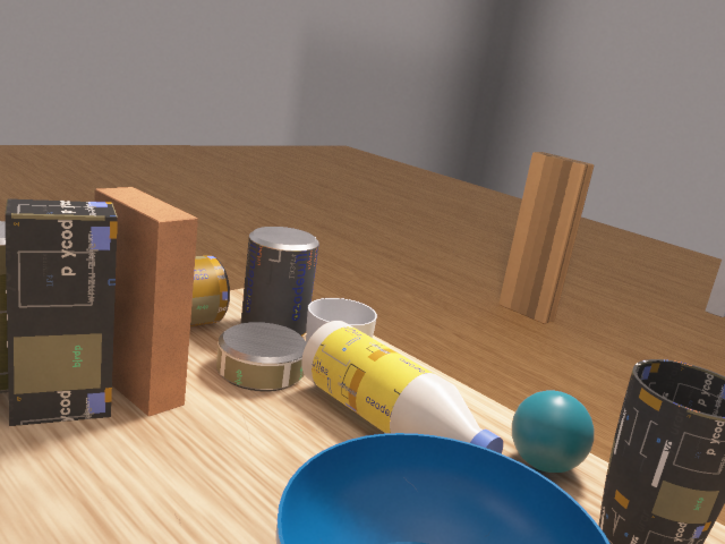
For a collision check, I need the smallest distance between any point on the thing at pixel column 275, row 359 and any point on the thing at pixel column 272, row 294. approximately 0.8 inches
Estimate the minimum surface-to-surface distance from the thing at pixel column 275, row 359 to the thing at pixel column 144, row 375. approximately 2.1 inches
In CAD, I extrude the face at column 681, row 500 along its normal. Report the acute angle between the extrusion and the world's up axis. approximately 86 deg
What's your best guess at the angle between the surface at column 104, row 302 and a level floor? approximately 90 deg
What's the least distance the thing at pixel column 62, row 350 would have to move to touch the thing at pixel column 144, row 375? approximately 0.4 inches
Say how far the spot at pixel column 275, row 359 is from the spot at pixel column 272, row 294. approximately 4.1 inches
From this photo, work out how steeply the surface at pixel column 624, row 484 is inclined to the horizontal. approximately 86 deg
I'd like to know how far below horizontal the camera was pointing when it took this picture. approximately 18 deg
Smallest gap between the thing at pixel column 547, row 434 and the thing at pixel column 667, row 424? approximately 1.1 inches
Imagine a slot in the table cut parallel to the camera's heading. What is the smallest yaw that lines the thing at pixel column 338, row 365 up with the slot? approximately 46 deg
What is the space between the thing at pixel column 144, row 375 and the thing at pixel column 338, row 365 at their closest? approximately 4.2 inches
